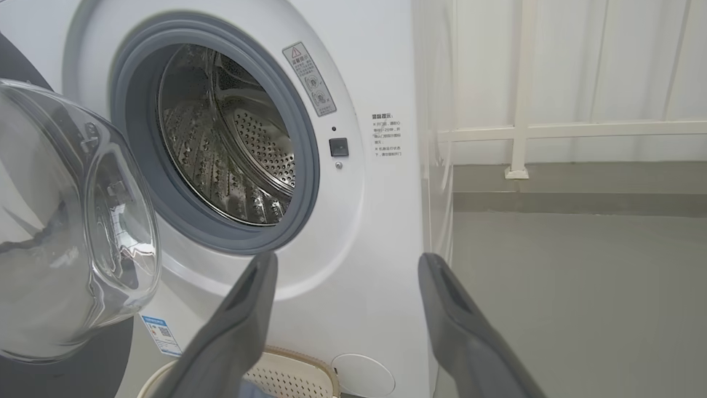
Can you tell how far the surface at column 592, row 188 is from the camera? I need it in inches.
From where the picture was taken, the surface at column 592, row 188 is about 41.2 inches away.
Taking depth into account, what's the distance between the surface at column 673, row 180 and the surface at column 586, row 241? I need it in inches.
The estimated distance from the surface at column 586, row 241 to the surface at column 673, row 180 is 13.8 inches.
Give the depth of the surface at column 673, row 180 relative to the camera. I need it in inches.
The estimated depth of the surface at column 673, row 180 from the camera is 40.0 inches.
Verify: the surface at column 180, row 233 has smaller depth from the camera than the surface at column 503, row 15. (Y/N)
Y.
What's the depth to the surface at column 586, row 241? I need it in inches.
The depth at the surface at column 586, row 241 is 36.7 inches.
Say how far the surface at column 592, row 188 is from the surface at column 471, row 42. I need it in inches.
The direct distance between the surface at column 592, row 188 and the surface at column 471, row 42 works out to 21.4 inches.
